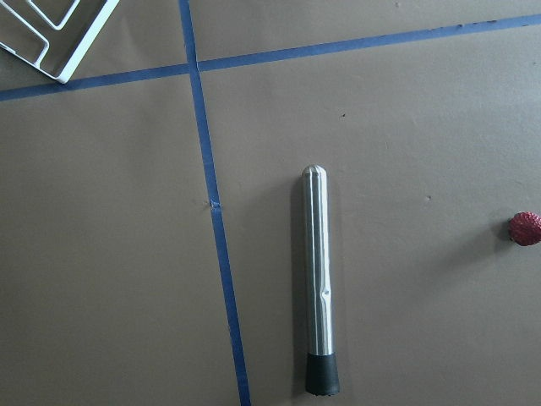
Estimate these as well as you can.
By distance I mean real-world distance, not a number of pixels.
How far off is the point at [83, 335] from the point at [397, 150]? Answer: They're about 34.9cm apart.
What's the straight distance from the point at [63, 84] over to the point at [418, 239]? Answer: They're about 37.2cm apart.
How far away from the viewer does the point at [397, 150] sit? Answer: About 38.4cm.
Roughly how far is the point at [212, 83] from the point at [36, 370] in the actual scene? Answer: Approximately 31.9cm.
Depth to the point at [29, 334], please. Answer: It's 36.8cm away.
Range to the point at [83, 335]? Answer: That's 37.0cm.
